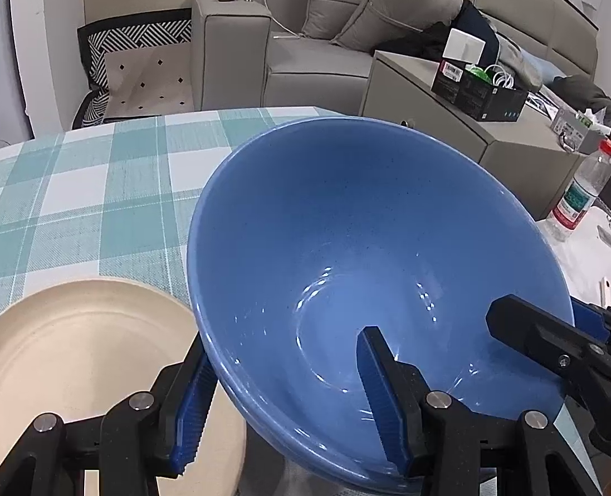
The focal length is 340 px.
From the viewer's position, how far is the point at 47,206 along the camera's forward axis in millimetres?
284

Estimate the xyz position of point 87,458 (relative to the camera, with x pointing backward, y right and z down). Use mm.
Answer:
(-58, -52, 51)

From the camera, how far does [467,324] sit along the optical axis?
6.66 inches

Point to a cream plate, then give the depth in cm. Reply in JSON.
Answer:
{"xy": [78, 390], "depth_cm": 17.4}

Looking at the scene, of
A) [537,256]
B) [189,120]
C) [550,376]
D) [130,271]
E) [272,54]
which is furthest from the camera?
[272,54]

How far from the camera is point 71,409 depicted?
164mm

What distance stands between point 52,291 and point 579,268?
787mm

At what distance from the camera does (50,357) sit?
17.9 cm

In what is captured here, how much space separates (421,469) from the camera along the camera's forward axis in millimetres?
65

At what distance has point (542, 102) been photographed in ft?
2.75

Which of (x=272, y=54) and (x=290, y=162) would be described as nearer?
(x=290, y=162)

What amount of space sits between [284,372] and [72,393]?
0.492 ft

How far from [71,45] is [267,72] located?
0.88 metres

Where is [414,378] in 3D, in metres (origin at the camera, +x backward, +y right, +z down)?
(-0.090, 0.031, 0.037)

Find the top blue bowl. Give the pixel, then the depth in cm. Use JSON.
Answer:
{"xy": [362, 268], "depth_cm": 19.5}

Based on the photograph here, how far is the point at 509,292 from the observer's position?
15.6 centimetres

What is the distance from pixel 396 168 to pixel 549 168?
62.3cm

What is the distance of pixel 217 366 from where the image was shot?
8.3 cm

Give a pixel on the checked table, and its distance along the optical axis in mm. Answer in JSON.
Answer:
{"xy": [62, 195], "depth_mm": 298}

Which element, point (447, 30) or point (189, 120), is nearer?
point (189, 120)
